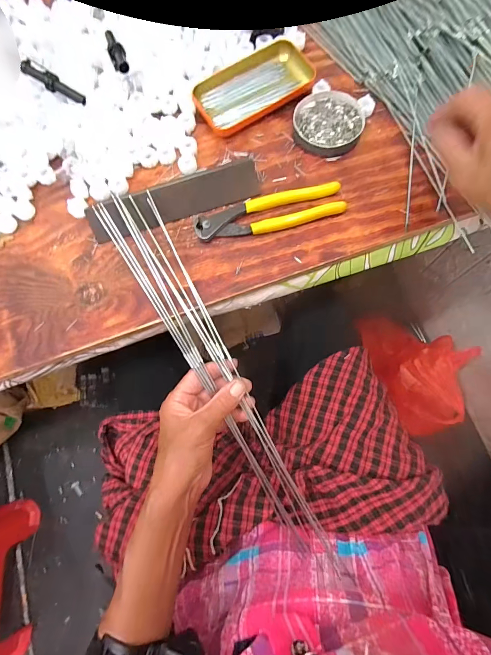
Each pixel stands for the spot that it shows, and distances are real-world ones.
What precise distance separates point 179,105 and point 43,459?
1099 mm

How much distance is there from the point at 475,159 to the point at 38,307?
0.44m

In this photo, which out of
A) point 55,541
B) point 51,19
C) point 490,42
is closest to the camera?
point 490,42

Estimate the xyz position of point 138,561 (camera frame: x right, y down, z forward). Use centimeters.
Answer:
(-9.5, 20.8, 28.6)

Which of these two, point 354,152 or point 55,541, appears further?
point 55,541

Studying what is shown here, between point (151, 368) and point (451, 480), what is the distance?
3.143ft

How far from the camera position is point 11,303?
358mm

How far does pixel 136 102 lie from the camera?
1.339 feet

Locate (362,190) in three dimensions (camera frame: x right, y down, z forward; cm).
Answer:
(13.5, -15.7, 37.1)

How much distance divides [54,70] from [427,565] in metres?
0.74

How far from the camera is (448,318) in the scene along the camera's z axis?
37.05 inches

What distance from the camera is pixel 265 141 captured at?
15.44 inches

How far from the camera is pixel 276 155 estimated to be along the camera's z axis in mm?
388

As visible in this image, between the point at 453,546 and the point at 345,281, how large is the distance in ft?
2.55

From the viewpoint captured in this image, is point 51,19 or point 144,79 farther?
point 51,19

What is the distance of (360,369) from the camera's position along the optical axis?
462 mm

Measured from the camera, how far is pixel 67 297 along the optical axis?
359 mm

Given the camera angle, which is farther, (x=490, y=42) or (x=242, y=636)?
(x=490, y=42)

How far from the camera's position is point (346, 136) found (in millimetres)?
378

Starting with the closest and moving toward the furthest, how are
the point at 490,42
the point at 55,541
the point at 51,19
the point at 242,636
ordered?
the point at 242,636 → the point at 490,42 → the point at 51,19 → the point at 55,541

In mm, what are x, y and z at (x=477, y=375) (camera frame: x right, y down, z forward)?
(654, 135, 910)

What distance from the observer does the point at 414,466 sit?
1.331ft

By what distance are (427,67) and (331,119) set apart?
13.1 cm
